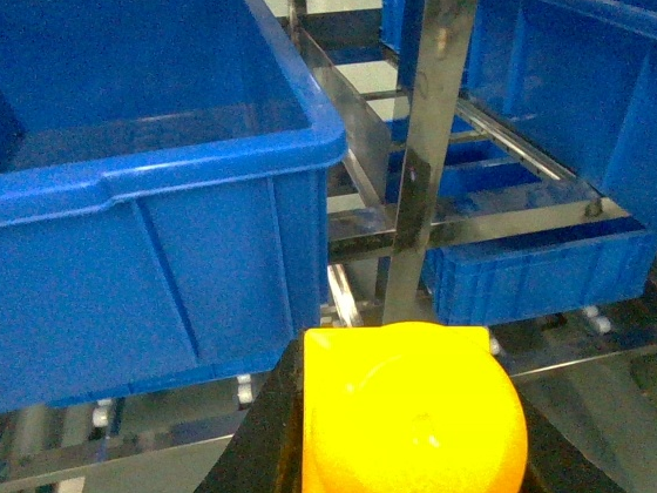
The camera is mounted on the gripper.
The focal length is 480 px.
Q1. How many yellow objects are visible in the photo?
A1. One yellow object

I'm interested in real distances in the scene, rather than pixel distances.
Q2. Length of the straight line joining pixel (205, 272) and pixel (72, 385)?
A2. 121 mm

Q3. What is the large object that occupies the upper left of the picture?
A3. It is a blue plastic bin.

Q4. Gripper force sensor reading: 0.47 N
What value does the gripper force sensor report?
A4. 0.47 N

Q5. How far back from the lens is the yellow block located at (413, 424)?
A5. 61 mm

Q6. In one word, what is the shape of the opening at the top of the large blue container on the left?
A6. Rectangular

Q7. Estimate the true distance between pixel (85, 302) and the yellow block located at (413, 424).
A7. 244 mm

